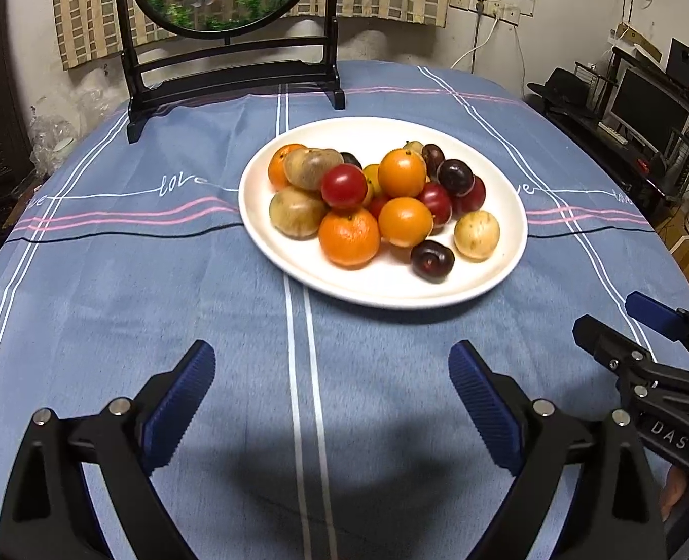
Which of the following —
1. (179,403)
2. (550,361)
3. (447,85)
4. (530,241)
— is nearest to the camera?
(179,403)

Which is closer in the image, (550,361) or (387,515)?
(387,515)

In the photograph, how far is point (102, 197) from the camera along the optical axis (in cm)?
27.1

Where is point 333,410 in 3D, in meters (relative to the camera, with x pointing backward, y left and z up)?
(-0.171, 0.006, -0.076)

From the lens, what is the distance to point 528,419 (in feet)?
0.231

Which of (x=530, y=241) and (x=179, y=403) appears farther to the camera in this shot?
(x=530, y=241)

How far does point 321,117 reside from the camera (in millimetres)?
412

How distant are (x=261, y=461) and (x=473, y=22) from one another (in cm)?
140.2

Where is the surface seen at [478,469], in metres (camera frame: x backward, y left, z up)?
(-0.147, -0.080, -0.113)

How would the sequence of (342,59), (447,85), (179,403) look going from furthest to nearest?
(342,59)
(447,85)
(179,403)

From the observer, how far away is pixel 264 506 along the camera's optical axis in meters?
0.131

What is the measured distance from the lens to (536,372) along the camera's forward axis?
18.6cm

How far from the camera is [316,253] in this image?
0.237m

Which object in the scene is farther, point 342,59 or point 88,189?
point 342,59

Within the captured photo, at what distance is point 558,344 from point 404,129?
0.277 metres

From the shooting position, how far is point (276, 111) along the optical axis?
416mm

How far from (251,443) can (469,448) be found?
0.127 metres

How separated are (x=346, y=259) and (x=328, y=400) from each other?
96 millimetres

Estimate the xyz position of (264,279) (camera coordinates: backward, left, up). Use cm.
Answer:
(-22.4, 5.8, 0.0)

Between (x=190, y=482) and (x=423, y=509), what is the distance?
12.9cm

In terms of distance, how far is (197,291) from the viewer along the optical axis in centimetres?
21.3

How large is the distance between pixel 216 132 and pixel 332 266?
0.898 ft

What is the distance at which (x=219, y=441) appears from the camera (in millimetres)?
152
